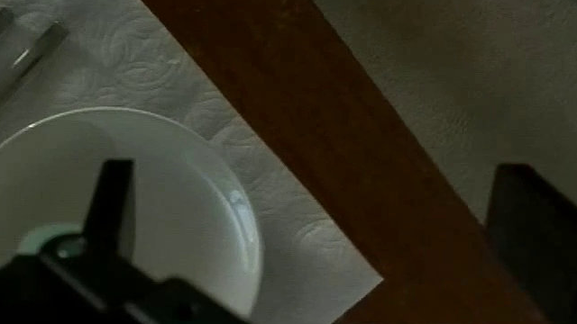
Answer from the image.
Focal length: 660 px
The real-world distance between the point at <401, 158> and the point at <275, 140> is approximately 10 cm.
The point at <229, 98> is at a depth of 47 cm.
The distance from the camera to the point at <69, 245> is 11 cm.
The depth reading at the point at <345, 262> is 52 cm.
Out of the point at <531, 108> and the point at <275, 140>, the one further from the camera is the point at <531, 108>.
